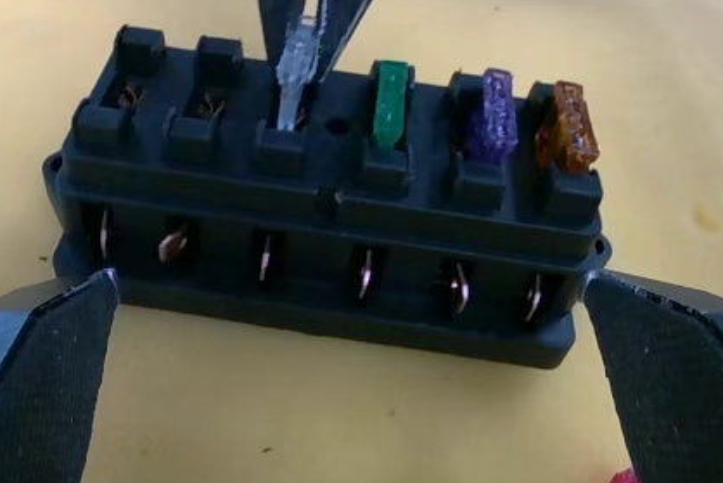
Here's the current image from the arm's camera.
### i want the teal fuse at x=393, y=75 where the shared fuse box at x=415, y=213 is. how far left/right, up/down and forward/back in camera terms? Answer in millimeters.
right: 3, down: 24, back: 6

### Is the width of the shared fuse box at x=415, y=213 greater than 70 mm? Reply YES or NO.
NO.

